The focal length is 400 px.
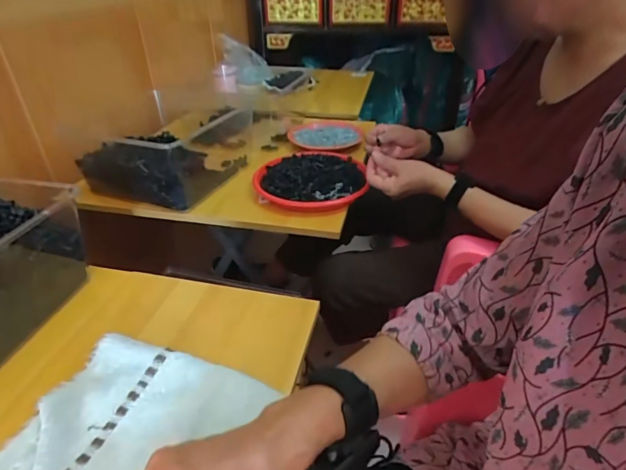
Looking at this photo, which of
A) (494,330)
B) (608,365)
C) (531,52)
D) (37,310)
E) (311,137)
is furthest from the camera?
(311,137)

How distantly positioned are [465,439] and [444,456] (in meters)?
0.030

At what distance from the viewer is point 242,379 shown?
450 millimetres

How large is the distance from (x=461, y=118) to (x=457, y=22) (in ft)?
2.799

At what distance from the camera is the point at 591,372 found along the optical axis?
24.8 cm

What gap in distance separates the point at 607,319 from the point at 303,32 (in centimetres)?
200.1

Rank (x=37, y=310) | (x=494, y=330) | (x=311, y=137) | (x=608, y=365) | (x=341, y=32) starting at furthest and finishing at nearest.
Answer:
1. (x=341, y=32)
2. (x=311, y=137)
3. (x=37, y=310)
4. (x=494, y=330)
5. (x=608, y=365)

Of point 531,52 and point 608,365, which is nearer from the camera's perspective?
point 608,365

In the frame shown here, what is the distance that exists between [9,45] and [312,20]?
1.441 meters

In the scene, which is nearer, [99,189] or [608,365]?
[608,365]

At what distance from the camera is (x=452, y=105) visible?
1953mm

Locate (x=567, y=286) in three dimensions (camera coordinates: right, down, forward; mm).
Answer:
(155, 31, 245)

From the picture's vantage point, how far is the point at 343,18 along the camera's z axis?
1822 mm

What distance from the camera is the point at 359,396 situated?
301 millimetres

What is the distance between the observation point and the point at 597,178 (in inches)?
9.43

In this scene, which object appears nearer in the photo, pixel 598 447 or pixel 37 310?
pixel 598 447

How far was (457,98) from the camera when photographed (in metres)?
1.954

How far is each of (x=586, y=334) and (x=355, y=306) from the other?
0.535 m

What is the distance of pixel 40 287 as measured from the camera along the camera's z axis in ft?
1.646

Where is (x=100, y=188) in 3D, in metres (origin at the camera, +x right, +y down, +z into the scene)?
(-0.425, -0.093, 0.801)

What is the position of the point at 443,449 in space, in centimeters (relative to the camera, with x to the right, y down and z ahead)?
(14.7, 24.1, 45.2)

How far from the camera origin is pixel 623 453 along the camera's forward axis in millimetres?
223

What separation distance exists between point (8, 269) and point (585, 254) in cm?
55.5
